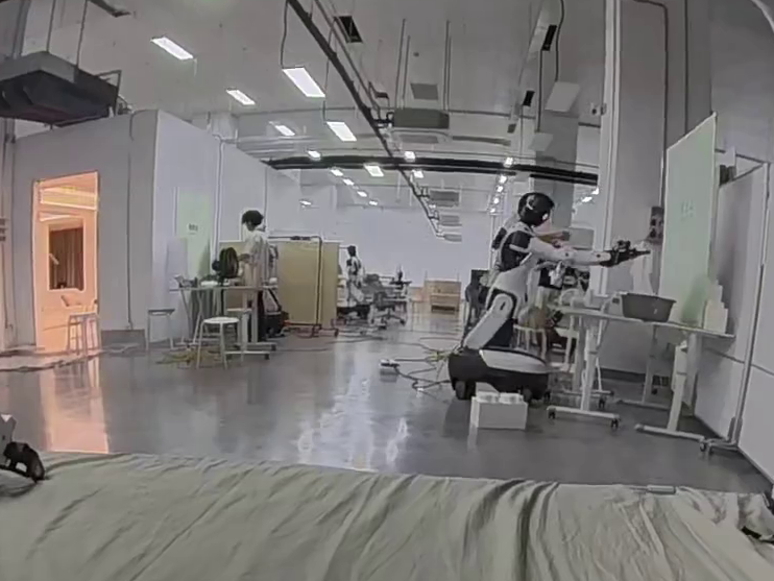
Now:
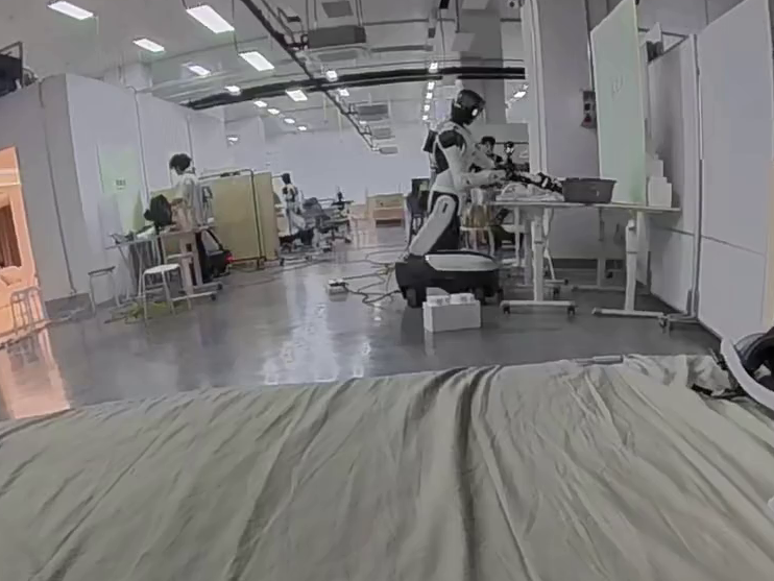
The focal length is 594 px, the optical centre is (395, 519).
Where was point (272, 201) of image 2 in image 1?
[335, 272]
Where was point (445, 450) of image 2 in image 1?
[505, 567]
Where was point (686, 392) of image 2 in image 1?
[736, 534]
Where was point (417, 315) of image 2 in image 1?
[464, 408]
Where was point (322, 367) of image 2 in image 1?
[359, 445]
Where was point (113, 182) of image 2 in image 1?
[185, 225]
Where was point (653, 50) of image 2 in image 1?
[726, 174]
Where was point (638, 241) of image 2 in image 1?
[688, 362]
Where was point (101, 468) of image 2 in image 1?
[156, 525]
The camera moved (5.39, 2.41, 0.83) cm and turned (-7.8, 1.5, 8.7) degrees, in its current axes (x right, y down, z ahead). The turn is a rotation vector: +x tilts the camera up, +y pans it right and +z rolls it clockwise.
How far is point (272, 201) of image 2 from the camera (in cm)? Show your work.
Match in image 1: (335, 272)
Lens distortion: too large to triangulate
Estimated depth ≈ 604.7 cm
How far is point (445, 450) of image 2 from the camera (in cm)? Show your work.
Match in image 1: (505, 567)
Lens distortion: small
Corrected for the turn = (505, 567) rotated by (7.8, -1.5, -8.7) degrees = (489, 470)
Disparity in x = 489 − 445 = 44 px
Pixels from centre = 489 − 395 = 94 px
Depth = (focal length × move right − pixels from centre × move ahead) / disparity = (594 × 5.39 − 94 × 0.83) / 44 = (3201.66 − 78.02) / 44 = 3123.64 / 44 = 71.0 cm
